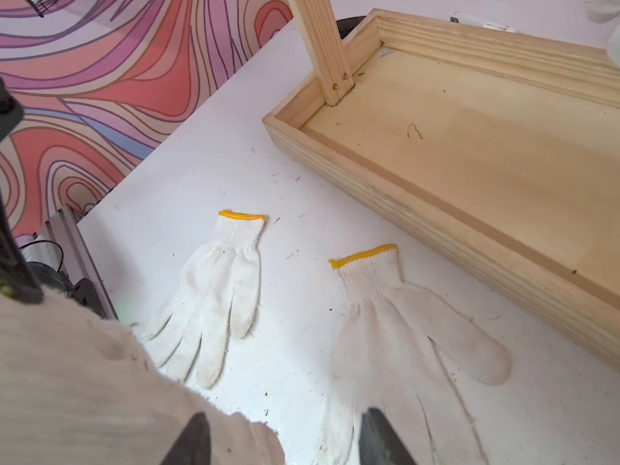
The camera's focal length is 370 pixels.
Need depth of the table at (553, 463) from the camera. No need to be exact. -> 29 cm.
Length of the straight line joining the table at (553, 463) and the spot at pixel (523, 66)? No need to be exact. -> 37 cm.
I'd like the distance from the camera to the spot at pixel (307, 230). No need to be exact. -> 46 cm.
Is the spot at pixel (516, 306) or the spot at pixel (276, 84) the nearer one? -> The spot at pixel (516, 306).
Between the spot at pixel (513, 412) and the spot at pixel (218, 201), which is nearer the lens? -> The spot at pixel (513, 412).
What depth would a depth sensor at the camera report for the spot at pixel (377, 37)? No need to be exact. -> 56 cm.
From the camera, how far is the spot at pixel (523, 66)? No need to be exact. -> 44 cm.
